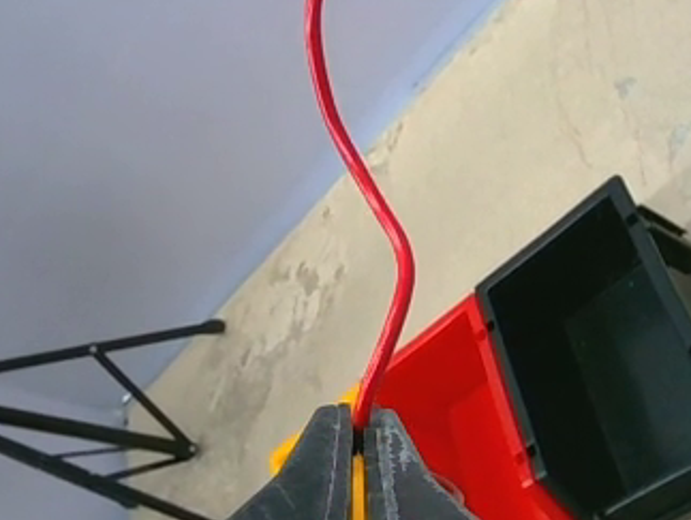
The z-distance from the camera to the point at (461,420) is 62.6 cm.
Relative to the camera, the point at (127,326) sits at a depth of 104.7 cm.
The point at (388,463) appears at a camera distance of 11.1 cm.
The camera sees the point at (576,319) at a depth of 56.7 cm.
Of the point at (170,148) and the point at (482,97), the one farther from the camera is the point at (170,148).
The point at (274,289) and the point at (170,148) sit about 18.1 cm from each other.
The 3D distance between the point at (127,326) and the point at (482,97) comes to 54.7 cm.
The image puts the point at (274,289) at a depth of 90.9 cm.
